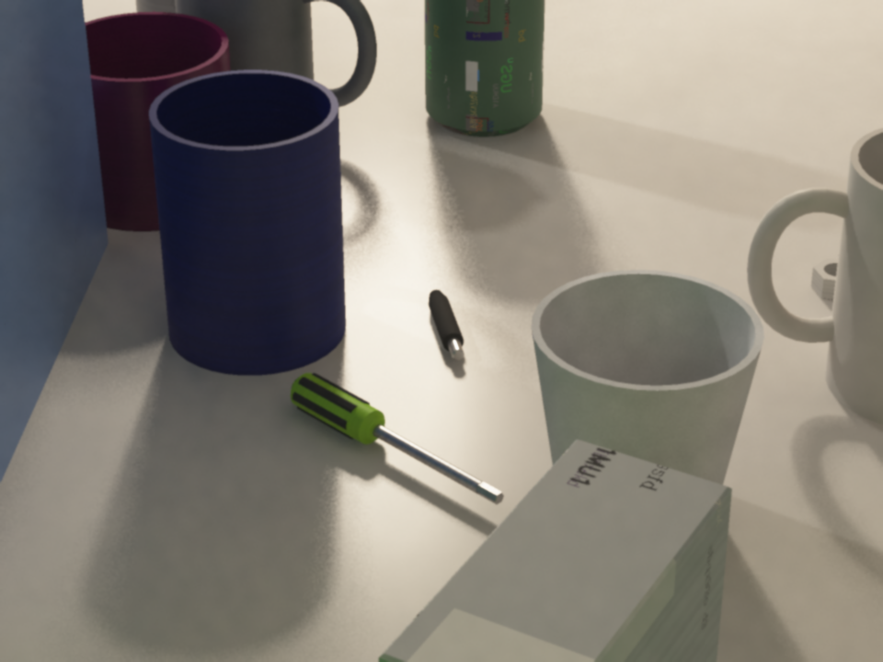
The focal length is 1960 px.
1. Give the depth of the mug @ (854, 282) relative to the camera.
0.774 meters
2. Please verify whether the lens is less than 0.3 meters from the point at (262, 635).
No
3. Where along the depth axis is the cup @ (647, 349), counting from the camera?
0.742 meters
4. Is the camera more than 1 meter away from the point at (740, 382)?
No
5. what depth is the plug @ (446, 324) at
0.839 meters
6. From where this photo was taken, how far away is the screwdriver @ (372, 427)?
0.770 meters
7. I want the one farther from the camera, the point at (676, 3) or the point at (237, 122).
The point at (676, 3)
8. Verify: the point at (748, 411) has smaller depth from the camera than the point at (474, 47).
Yes
